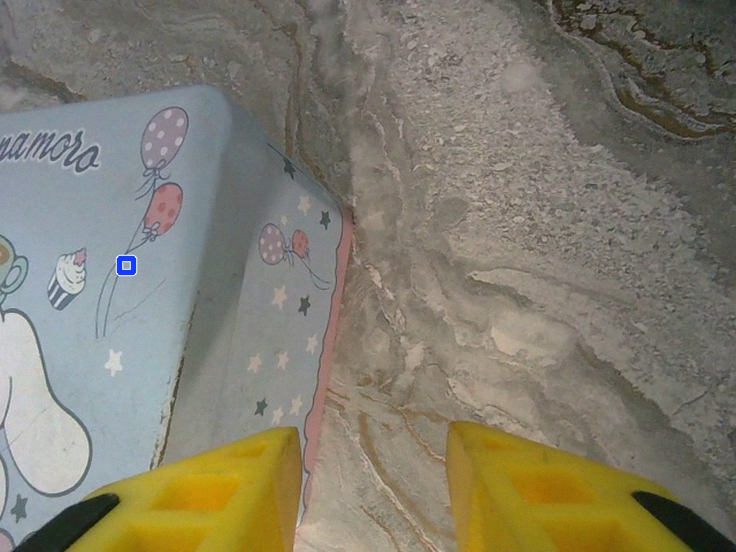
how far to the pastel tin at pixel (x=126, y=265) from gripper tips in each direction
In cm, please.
5.9 to the left; 2.9 up; 2.9 forward
